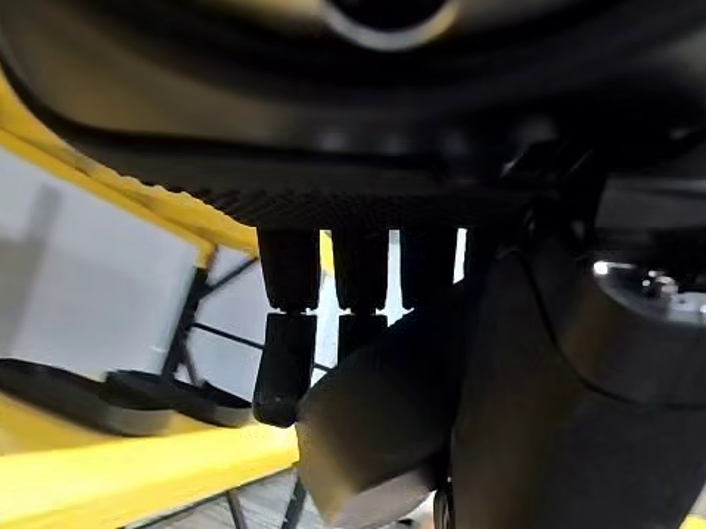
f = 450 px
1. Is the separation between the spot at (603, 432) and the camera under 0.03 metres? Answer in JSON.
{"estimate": false}
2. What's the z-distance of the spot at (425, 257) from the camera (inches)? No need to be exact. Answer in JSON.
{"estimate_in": 6}
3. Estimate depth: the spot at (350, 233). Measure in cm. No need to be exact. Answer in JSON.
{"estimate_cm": 14}
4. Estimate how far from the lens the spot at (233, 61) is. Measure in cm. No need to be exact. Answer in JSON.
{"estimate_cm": 6}
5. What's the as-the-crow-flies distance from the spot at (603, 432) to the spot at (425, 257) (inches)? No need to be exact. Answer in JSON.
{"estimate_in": 3}
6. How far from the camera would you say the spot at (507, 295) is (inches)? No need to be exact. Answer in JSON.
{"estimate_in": 3}
